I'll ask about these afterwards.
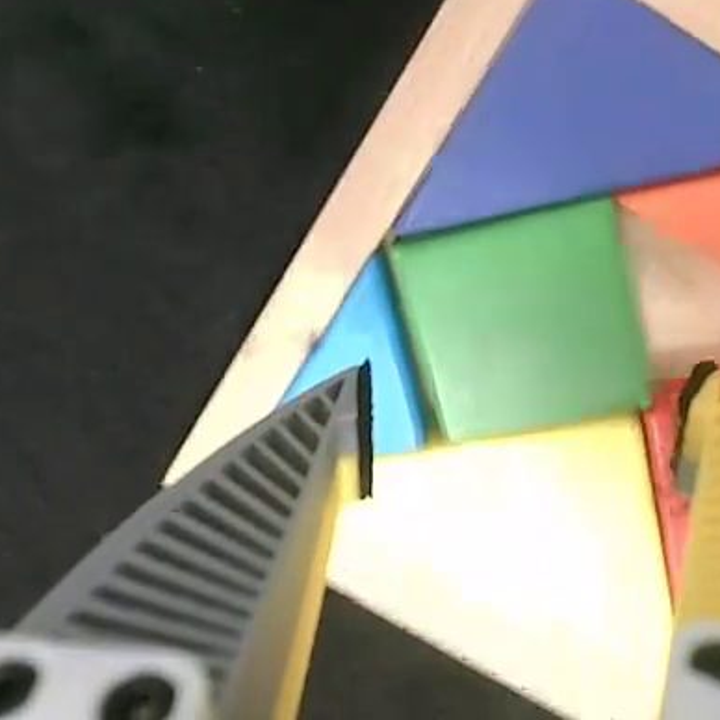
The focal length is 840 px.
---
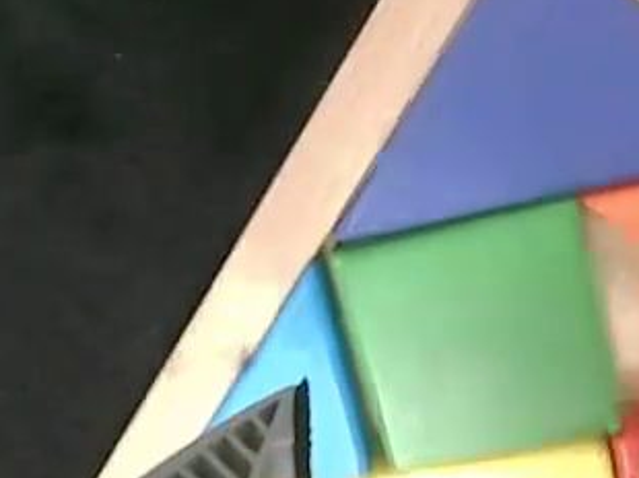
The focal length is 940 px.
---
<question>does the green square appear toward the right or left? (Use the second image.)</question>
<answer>right</answer>
